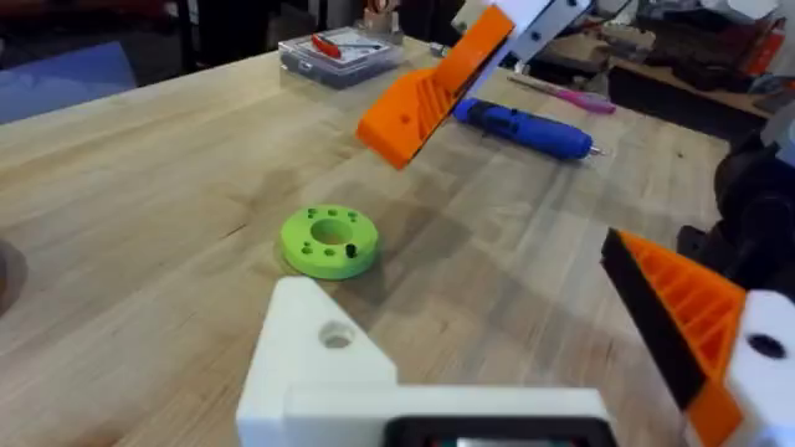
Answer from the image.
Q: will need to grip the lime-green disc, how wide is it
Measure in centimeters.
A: 8.4cm
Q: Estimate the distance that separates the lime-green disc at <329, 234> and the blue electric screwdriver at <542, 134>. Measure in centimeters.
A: 36.2cm
